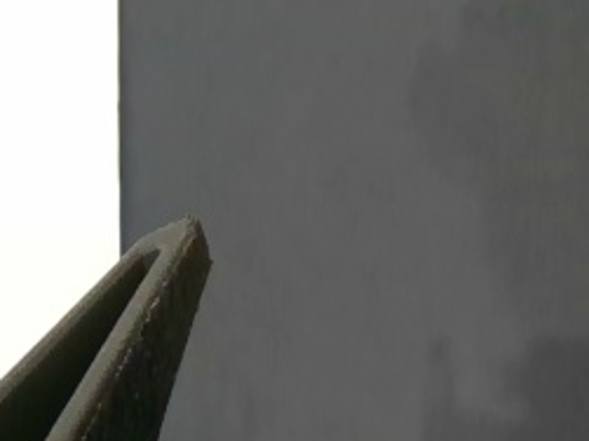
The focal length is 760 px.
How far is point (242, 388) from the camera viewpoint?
1.518 feet

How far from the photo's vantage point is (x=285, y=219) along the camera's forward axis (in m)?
0.464

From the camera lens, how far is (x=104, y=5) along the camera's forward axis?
526 millimetres

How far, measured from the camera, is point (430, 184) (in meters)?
0.435

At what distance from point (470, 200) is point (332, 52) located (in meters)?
0.122

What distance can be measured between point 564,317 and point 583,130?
0.106 metres

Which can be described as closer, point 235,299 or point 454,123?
point 454,123

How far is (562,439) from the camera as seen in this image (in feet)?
1.296

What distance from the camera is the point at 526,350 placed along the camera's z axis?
407 millimetres

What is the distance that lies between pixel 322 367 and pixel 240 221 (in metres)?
0.101

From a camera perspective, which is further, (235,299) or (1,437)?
(235,299)

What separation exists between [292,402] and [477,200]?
6.32 inches

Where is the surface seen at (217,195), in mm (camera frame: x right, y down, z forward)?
(-44, -14, 480)

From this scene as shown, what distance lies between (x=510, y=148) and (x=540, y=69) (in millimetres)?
48

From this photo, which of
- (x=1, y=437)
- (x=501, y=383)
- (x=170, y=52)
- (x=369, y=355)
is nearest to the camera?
(x=1, y=437)

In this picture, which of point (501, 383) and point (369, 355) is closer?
point (501, 383)

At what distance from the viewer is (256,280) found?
0.466m

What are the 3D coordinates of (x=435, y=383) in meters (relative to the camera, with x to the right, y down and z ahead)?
(0.080, 0.093, 0.423)

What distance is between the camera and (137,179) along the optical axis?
501 millimetres

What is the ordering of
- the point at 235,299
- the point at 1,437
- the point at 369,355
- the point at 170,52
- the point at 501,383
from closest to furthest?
the point at 1,437 < the point at 501,383 < the point at 369,355 < the point at 235,299 < the point at 170,52

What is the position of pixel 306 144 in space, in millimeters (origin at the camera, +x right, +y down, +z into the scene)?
(9, -45, 464)

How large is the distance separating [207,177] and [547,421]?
0.815 ft

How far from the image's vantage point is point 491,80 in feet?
1.408
